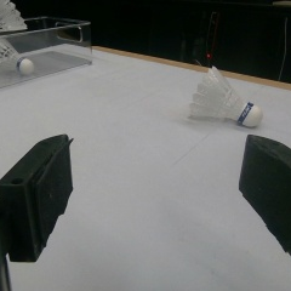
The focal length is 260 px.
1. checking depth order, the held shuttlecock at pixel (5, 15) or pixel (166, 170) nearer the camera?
Closer: pixel (166, 170)
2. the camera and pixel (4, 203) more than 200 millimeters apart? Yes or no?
No.
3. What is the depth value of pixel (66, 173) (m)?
Roughly 0.091 meters.
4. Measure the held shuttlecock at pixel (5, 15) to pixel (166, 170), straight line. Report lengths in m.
Just about 0.387 meters.
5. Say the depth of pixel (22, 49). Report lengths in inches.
Looks like 15.8 inches.
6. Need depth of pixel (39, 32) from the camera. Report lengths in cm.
It's 40.6 centimeters away.
